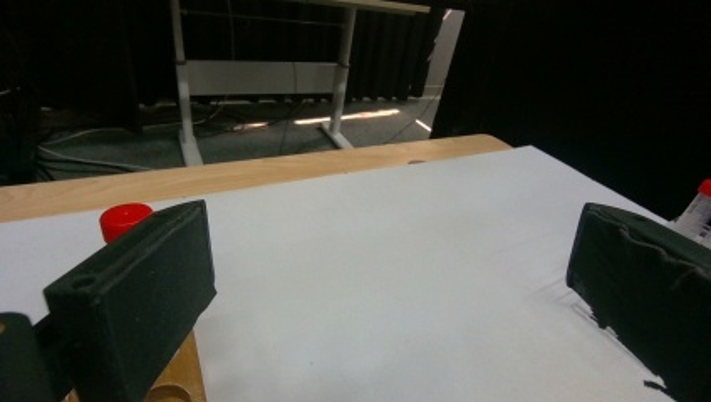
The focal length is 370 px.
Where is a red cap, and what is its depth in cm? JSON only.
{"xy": [119, 218], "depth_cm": 15.3}
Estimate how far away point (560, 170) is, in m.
0.611
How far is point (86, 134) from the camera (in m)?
1.635
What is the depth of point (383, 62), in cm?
241.1
